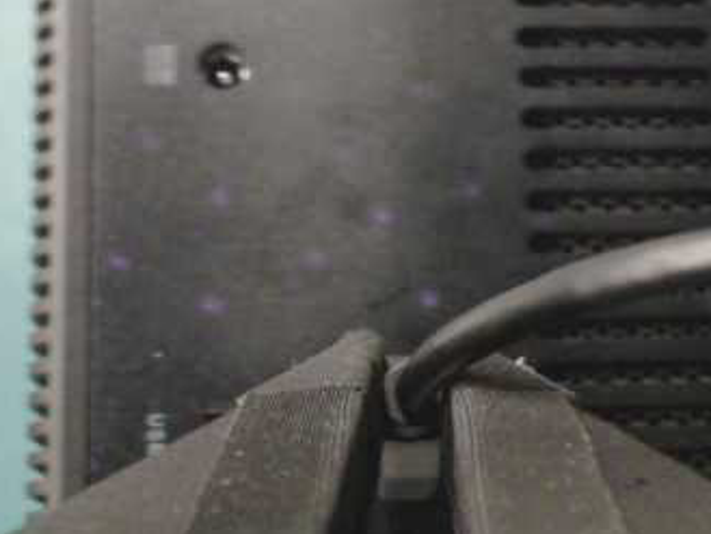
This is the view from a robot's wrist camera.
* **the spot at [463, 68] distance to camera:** 20.4 cm
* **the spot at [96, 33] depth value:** 20.3 cm
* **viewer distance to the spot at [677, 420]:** 19.5 cm
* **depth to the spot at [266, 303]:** 19.5 cm
